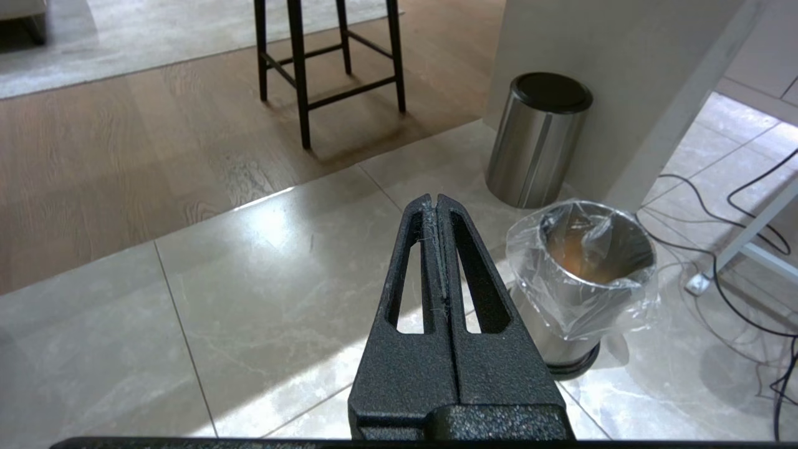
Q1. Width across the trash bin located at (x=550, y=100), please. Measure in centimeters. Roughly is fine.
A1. Around 20 cm

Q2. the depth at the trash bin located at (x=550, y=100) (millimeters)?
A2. Around 976 mm

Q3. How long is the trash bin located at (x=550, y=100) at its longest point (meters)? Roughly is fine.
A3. Around 0.37 m

